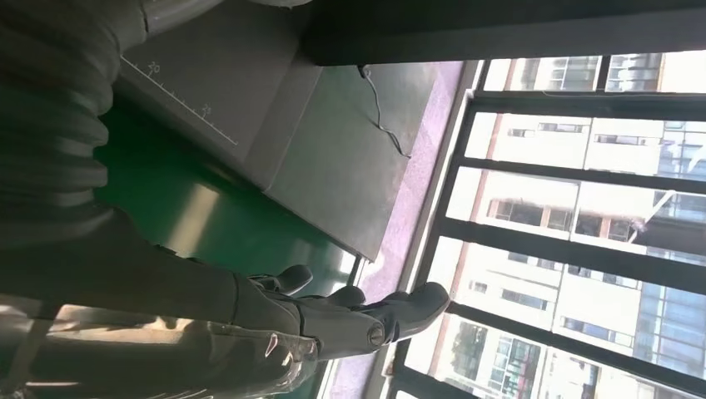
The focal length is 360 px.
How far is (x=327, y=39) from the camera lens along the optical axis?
34.6cm

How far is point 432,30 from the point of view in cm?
29.7

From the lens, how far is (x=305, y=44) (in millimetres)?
357
